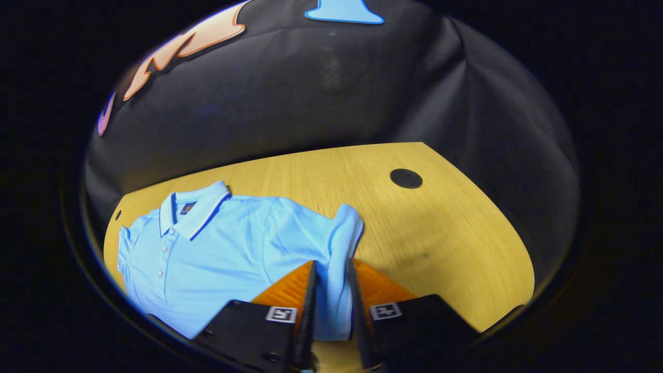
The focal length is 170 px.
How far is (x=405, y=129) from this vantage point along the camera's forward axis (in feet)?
1.212

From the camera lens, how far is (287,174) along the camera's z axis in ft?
0.850

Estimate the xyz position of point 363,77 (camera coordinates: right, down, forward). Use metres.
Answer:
(0.062, -0.248, 0.243)

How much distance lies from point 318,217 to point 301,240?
1.40 inches

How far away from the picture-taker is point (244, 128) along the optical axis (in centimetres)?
26.5

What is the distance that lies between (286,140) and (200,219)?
232 millimetres

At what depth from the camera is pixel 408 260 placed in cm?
13.8

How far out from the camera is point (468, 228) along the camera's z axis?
155mm

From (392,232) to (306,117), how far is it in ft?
0.879

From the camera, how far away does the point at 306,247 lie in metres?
0.154

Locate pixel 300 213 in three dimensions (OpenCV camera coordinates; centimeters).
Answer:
(-3.6, 3.0, 18.5)

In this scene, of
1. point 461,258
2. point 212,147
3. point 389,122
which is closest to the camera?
point 461,258

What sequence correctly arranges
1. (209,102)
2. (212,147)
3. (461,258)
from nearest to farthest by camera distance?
(461,258) < (209,102) < (212,147)

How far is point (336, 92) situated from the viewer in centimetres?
26.0

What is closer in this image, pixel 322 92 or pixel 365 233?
pixel 365 233

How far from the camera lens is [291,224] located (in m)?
0.174

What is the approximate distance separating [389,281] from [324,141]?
31.5 cm

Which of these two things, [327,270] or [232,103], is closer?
[327,270]

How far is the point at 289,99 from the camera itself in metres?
0.248

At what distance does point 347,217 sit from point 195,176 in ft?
1.135

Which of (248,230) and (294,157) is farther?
(294,157)

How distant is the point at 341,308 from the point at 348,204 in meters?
0.125

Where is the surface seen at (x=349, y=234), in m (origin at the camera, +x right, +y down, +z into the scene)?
(0.018, 0.049, 0.156)
